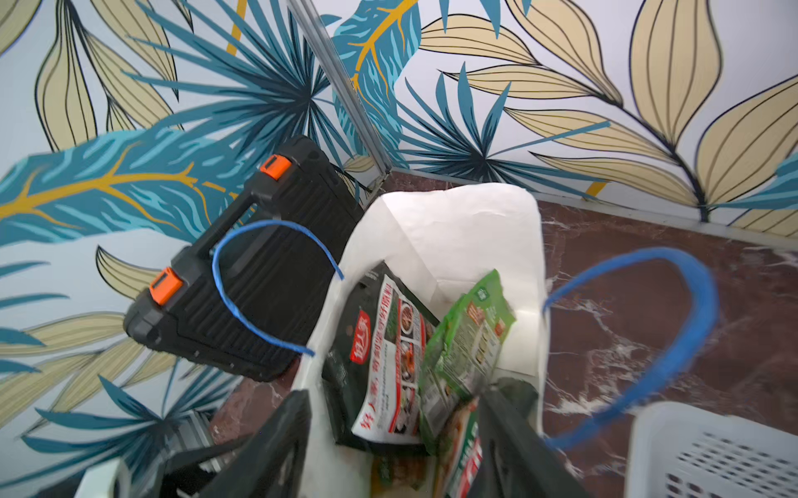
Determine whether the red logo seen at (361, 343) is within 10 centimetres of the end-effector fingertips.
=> No.
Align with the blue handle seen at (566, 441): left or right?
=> right
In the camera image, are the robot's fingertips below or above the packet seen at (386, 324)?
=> Below.
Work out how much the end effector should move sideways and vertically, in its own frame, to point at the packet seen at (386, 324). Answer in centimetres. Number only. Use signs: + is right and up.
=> [-1, -14]
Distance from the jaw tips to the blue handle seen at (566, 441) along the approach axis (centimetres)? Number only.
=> 15
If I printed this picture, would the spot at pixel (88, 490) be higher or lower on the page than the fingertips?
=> Lower.
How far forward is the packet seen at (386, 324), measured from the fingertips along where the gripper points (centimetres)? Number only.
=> 20
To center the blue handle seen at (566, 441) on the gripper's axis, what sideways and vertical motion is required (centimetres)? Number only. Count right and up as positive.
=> [22, -28]
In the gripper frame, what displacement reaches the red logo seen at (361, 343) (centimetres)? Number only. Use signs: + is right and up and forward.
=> [-3, -13, 15]
